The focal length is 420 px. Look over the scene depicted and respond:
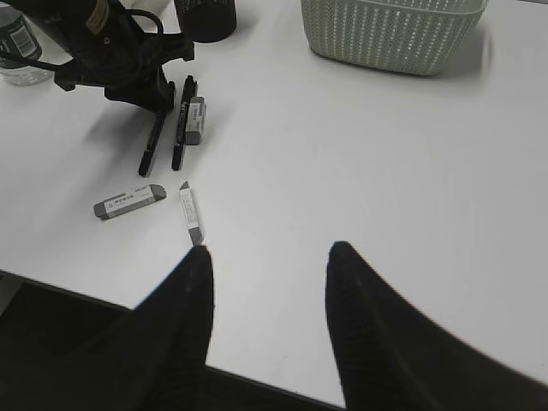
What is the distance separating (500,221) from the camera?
1.218 ft

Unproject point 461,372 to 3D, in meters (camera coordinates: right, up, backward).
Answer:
(0.028, -0.027, -0.063)

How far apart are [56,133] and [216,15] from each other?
228mm

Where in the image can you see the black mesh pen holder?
[206,17]

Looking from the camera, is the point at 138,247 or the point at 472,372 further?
the point at 138,247

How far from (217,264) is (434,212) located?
0.197 m

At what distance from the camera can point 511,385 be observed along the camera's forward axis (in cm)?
5.9

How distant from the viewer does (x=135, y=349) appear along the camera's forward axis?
70 millimetres

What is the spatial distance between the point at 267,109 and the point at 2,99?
297 mm

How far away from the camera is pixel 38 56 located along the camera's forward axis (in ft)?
1.546

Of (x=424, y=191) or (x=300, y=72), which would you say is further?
(x=300, y=72)

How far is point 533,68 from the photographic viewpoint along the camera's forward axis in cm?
49.0

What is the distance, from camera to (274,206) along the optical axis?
38.4 cm

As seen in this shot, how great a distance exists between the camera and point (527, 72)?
1.596 ft

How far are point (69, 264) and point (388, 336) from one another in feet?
1.124

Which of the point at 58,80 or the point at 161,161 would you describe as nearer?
the point at 58,80

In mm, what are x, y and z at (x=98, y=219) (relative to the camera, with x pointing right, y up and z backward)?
(-159, -27, -380)

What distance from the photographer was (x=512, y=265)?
1.139ft
